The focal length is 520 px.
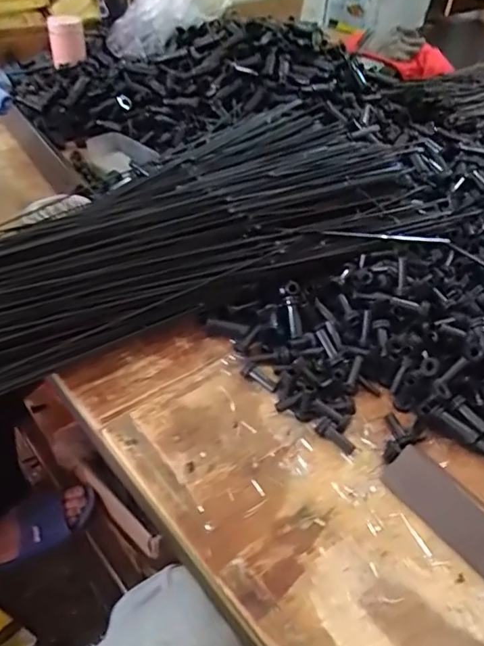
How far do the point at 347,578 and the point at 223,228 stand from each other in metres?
0.350

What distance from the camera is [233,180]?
595 mm

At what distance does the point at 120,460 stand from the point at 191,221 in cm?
25.1

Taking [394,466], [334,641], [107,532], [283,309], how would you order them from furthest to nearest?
1. [107,532]
2. [283,309]
3. [394,466]
4. [334,641]

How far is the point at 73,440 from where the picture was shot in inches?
40.82

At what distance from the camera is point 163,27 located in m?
1.079

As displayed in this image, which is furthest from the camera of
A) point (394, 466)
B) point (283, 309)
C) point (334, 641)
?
point (283, 309)

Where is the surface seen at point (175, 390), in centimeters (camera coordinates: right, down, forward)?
(-6.4, 6.5, 50.3)

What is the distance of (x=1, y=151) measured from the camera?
0.833 meters

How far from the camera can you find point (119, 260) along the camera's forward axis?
1.701 ft

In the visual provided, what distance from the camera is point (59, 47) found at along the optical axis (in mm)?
1032

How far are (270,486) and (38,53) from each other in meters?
1.047

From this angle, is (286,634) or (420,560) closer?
(286,634)

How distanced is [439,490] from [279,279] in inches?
10.25

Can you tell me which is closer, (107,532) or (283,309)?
(283,309)

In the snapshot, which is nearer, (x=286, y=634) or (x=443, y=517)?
(x=286, y=634)

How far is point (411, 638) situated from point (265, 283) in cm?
34.1

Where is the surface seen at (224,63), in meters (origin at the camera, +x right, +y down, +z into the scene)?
(-0.029, -0.420, 0.833)

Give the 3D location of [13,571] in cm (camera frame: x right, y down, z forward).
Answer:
(-46.8, 50.8, 107.2)

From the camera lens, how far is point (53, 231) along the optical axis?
1.726 ft

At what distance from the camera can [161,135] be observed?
2.600ft

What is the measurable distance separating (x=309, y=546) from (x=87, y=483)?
0.707 m

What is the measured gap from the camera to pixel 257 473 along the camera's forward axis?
1.452 ft
